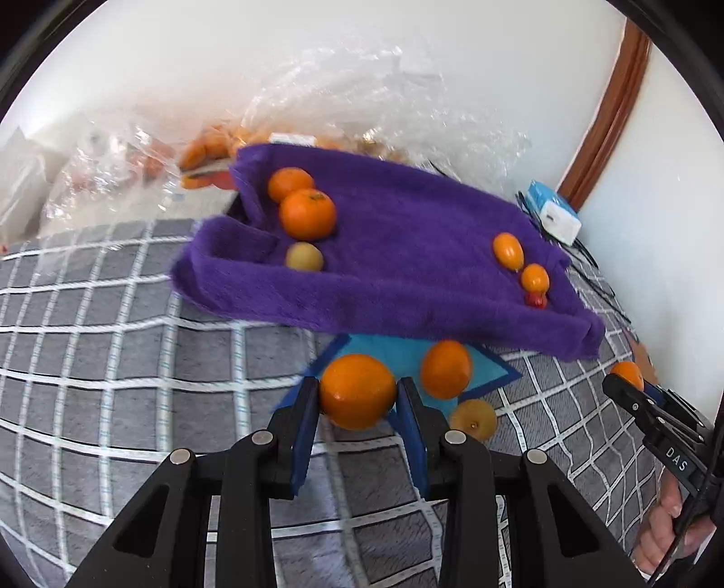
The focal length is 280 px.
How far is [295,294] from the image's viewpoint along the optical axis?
5.72 inches

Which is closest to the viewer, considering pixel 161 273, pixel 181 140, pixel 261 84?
pixel 161 273

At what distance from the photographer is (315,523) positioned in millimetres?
99

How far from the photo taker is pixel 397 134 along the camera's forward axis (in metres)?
0.323

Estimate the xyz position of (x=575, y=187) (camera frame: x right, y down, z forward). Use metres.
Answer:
(0.527, -0.304, 0.467)

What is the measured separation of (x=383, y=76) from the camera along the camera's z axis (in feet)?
0.912

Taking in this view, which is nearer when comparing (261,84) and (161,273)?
(161,273)

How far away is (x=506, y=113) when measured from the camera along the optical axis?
1.184 ft

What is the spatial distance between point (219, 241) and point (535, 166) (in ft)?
2.072

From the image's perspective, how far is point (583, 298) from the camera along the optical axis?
0.289 meters

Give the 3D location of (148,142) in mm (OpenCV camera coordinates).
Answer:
(-207, -169, 177)

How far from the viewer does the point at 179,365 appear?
12.7 centimetres

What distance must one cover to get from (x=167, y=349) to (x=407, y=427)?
13.0 cm

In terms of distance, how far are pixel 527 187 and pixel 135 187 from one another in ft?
2.272

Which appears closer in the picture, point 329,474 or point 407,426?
point 407,426

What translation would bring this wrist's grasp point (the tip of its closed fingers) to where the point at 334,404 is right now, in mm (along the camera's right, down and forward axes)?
(-9, 0, -28)

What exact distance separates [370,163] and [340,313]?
20.6 cm

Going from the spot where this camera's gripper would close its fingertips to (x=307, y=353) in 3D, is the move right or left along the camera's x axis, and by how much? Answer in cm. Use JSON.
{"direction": "left", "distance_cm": 2.8}

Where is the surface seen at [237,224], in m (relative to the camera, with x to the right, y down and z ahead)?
(-0.079, -0.058, 0.164)

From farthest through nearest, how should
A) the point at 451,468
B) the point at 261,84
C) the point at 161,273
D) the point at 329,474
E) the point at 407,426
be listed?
the point at 261,84
the point at 161,273
the point at 329,474
the point at 407,426
the point at 451,468

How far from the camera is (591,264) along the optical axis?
43.3cm

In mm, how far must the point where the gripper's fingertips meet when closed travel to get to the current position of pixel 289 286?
61

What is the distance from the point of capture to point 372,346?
6.68 inches

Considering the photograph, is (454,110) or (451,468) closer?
(451,468)

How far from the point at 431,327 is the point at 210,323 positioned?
136 millimetres

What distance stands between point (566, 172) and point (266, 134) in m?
0.663

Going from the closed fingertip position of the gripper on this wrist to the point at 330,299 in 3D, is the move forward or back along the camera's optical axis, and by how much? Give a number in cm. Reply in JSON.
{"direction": "forward", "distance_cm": 1.9}
